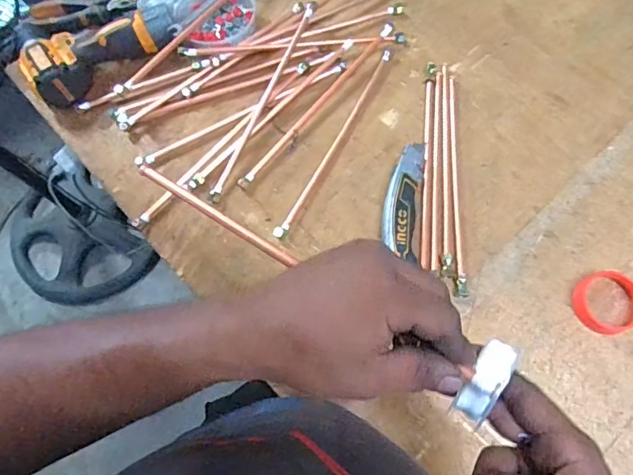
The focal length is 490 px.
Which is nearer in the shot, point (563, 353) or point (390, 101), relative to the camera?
point (563, 353)

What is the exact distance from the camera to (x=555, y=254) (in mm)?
553

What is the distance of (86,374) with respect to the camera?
0.27 meters

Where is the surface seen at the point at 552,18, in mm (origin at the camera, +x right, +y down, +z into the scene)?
(331, -307, 650)

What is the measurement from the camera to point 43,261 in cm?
153.5

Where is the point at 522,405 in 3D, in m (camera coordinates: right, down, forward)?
(0.118, 0.096, 0.274)

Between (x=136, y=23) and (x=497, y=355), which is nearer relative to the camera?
(x=497, y=355)

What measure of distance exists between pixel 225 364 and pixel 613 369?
1.481 feet

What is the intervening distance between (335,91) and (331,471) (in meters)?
0.49

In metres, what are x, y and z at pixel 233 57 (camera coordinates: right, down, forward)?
(-0.113, -0.246, 0.666)

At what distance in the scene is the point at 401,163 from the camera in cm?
58.6

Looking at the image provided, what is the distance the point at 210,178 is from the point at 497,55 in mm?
420

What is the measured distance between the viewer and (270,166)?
0.63 m

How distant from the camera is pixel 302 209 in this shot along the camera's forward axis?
0.60 metres

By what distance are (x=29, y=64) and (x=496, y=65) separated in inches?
24.33

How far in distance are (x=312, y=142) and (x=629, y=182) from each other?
401mm

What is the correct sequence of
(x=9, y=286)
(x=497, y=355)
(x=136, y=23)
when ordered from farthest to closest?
1. (x=9, y=286)
2. (x=136, y=23)
3. (x=497, y=355)

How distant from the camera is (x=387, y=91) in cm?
64.8

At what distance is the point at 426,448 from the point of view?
0.50 m

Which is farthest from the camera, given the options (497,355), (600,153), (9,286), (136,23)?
(9,286)

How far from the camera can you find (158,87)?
0.66m

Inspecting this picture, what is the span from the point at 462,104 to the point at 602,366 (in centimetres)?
35.6

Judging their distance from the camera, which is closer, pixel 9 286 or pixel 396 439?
pixel 396 439
